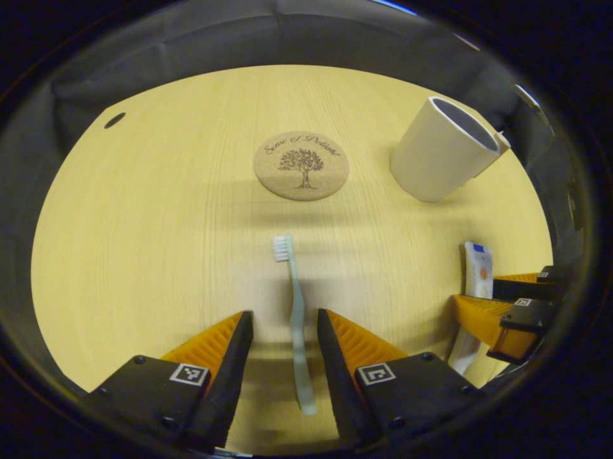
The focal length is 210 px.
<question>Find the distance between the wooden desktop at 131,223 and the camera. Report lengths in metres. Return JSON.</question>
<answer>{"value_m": 0.149}</answer>
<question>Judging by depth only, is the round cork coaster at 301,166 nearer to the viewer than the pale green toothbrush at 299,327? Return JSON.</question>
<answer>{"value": false}</answer>
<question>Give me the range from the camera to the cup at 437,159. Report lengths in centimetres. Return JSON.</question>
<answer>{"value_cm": 13.4}</answer>
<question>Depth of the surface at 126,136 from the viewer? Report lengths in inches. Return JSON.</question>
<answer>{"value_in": 7.3}</answer>
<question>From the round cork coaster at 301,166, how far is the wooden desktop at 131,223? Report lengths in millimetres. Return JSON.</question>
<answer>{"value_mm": 184}</answer>
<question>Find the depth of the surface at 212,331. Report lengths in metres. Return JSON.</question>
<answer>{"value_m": 0.099}</answer>
